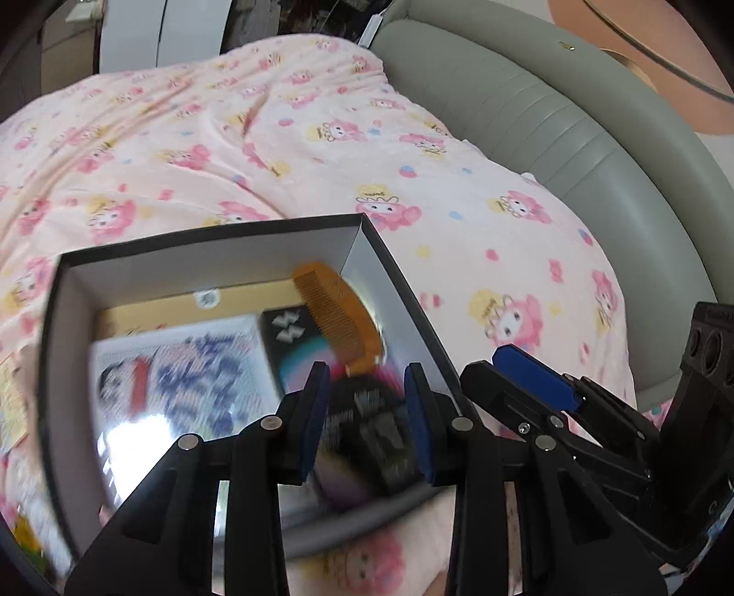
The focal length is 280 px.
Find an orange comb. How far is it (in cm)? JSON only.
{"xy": [337, 317], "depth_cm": 25.4}
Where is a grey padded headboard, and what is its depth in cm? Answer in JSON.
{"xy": [574, 138], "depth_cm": 40.7}
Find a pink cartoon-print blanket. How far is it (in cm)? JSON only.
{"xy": [482, 257], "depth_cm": 31.7}
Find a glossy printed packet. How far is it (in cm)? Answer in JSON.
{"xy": [184, 381], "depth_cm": 17.8}
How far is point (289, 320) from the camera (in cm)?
23.9
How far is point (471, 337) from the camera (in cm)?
28.2
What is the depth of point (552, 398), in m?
0.12
